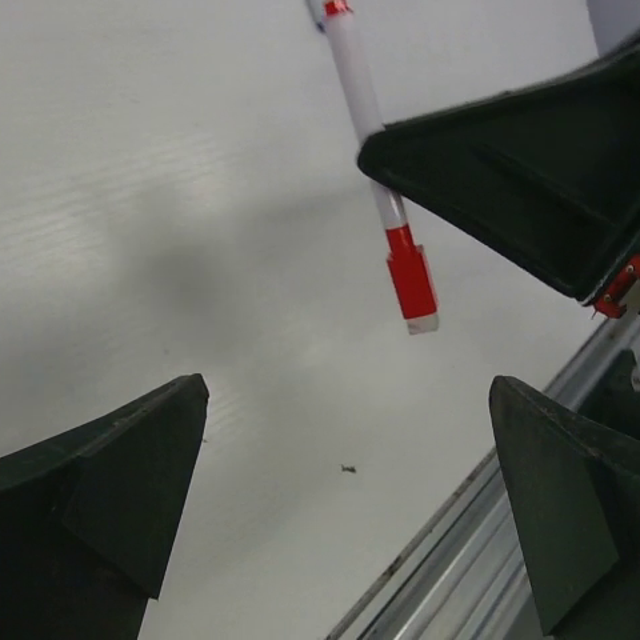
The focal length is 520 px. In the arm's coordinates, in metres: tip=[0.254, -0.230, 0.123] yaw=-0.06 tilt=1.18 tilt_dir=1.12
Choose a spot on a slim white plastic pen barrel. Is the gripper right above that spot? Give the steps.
Slim white plastic pen barrel: at (407, 260)
Spot straight below the gripper: (180, 389)
Error right in the picture ≈ 0.028 m
Error up in the picture ≈ 0.042 m
Picture right, in the arm's axes = (cos(yaw), sin(yaw)) = (cos(-0.06), sin(-0.06)) = (0.998, -0.060)
Picture up, in the arm's axes = (-sin(yaw), cos(yaw)) = (0.060, 0.998)
Move = error right × picture right + error up × picture up = 0.028 × (0.998, -0.060) + 0.042 × (0.060, 0.998) = (0.030, 0.040) m
Target = tip + move = (0.254, -0.230) + (0.030, 0.040) = (0.284, -0.190) m
Length of the move = √(0.030² + 0.040²) = 0.050 m
Lined up (within 0.02 m)? 0.050 ≥ 0.02, so no
